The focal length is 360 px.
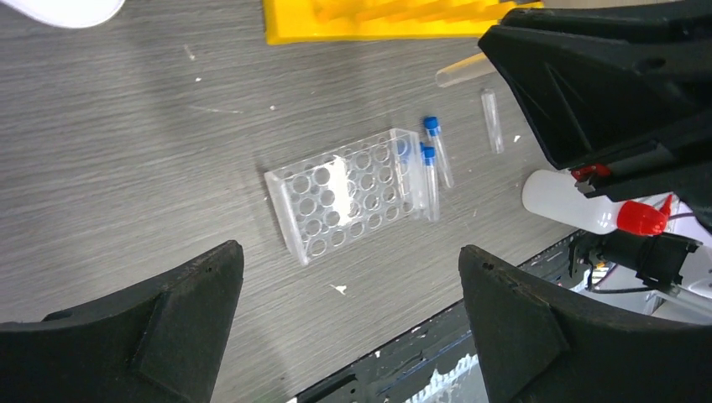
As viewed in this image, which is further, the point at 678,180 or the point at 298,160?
the point at 298,160

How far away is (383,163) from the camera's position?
0.344m

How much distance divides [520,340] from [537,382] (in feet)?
0.037

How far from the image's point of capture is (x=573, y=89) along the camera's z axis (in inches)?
6.50

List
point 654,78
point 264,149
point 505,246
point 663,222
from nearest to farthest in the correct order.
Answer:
point 654,78 < point 264,149 < point 663,222 < point 505,246

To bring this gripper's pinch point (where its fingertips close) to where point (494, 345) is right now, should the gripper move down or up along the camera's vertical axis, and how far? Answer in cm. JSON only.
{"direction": "down", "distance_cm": 2.5}

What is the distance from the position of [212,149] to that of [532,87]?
0.703 ft

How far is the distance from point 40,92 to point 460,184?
14.54 inches

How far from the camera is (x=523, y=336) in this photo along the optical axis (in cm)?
9.1

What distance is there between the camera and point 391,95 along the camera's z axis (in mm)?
335

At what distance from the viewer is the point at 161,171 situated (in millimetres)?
255

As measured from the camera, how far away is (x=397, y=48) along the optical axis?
32.4 cm

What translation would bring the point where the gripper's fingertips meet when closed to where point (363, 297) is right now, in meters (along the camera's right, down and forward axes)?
(0.011, 0.082, 0.238)

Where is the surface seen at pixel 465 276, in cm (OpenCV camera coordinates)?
(4.2, 2.8, 14.0)

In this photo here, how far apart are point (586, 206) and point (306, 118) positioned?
33.3 cm

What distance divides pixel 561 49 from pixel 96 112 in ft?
0.861

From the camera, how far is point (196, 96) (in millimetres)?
253

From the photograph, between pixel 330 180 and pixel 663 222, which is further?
pixel 663 222

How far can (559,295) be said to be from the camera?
3.50 inches

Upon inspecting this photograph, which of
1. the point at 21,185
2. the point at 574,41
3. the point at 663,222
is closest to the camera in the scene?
the point at 574,41

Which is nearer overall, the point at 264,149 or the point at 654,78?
the point at 654,78

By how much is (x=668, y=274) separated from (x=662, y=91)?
53.6cm

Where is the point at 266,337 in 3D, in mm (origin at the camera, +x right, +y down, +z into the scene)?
(-83, 125, 338)

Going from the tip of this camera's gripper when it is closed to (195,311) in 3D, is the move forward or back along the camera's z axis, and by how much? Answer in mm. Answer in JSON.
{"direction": "back", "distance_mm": 45}

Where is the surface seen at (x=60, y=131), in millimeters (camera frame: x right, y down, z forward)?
(-180, -44, 220)

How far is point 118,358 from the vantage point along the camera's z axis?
0.071 meters

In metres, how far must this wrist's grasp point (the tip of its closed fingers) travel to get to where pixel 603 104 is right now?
0.128
